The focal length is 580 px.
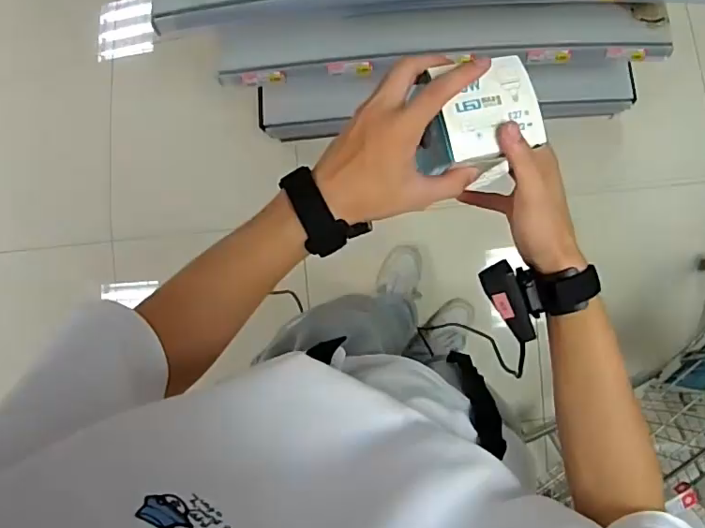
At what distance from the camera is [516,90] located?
0.412 m

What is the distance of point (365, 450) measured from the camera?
36.1cm

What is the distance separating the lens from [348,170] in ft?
1.344

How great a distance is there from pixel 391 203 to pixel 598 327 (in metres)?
0.194

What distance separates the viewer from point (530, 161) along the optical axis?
406 mm

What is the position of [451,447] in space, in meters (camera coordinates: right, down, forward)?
(0.073, 0.142, 0.424)

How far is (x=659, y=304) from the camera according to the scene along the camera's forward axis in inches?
53.54

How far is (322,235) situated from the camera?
0.419m

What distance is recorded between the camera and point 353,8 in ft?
2.906

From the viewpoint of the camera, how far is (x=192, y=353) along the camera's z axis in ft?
1.453

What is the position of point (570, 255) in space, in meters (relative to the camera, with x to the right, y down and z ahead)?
(0.171, -0.005, 0.432)

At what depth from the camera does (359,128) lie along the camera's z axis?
404 millimetres

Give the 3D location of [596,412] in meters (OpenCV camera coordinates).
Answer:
(0.195, 0.125, 0.431)
